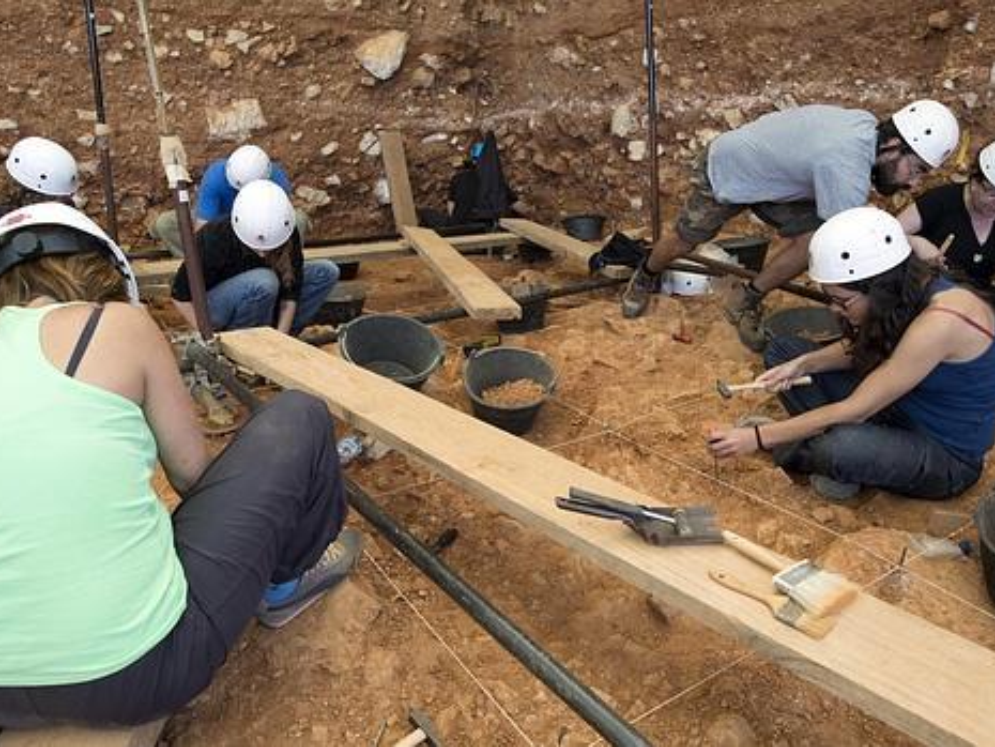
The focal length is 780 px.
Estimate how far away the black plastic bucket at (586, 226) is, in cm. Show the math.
Edges: (561, 223), (605, 223)
True span parallel to the image plane ≈ 32.6 cm
Span in the image = 605 - 561 = 44 px
Distance from the camera = focal length · true span / span in the image = 780 · 32.6 / 44 = 577.9 cm
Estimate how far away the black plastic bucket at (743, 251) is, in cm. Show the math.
Edges: (716, 243), (770, 243)
True span parallel to the image plane ≈ 33.5 cm
Span in the image = 770 - 716 = 54 px
Distance from the camera = focal length · true span / span in the image = 780 · 33.5 / 54 = 483.9 cm
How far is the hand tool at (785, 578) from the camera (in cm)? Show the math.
Edges: (723, 537), (851, 602)
True span parallel to the image plane ≈ 28.2 cm
Span in the image = √((851 - 723)² + (602 - 537)²) = 144 px
Distance from the camera = focal length · true span / span in the image = 780 · 28.2 / 144 = 152.8 cm
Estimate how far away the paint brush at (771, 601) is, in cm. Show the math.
Edges: (709, 576), (830, 631)
True span parallel to the image plane ≈ 24.9 cm
Span in the image = √((830 - 709)² + (631 - 576)²) = 133 px
Distance from the camera = focal length · true span / span in the image = 780 · 24.9 / 133 = 146.0 cm
